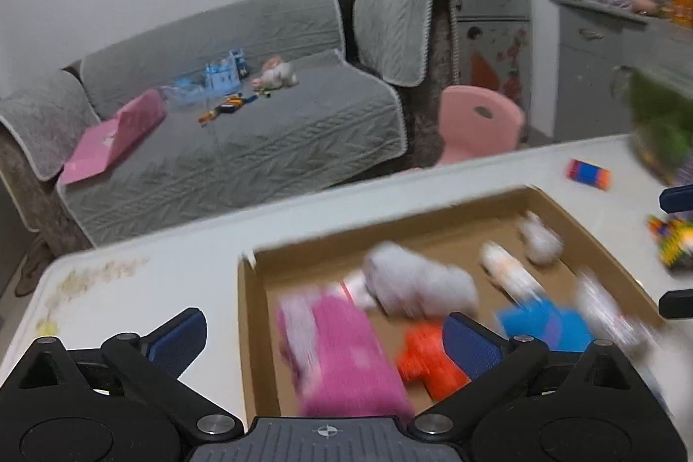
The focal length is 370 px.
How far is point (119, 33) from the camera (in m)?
1.274
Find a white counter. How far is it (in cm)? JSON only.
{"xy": [131, 290], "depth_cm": 40.1}
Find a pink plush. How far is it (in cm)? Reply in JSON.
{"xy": [343, 364], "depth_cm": 20.5}
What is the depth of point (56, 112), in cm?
101.7
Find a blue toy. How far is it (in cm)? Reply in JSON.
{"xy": [545, 325], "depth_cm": 22.5}
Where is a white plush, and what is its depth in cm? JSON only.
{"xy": [419, 283], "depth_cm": 27.8}
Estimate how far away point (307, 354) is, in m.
0.222
